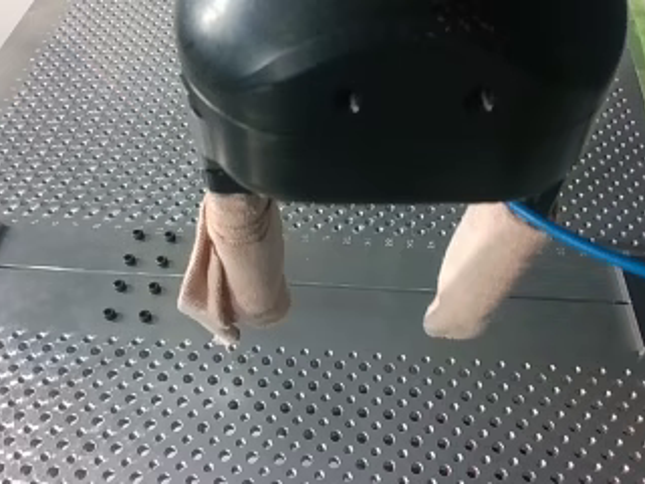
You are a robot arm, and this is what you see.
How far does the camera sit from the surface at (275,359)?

0.496 metres

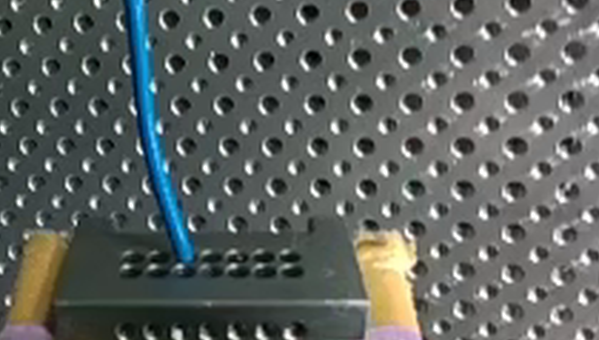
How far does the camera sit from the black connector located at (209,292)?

0.109 metres

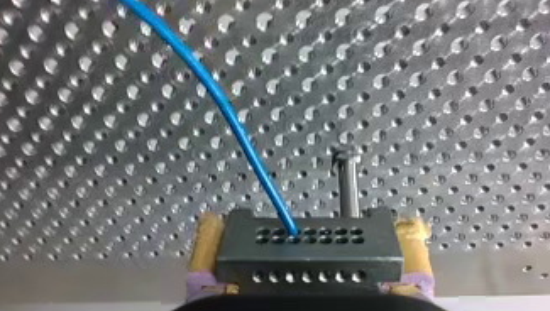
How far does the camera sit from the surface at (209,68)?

0.283 metres

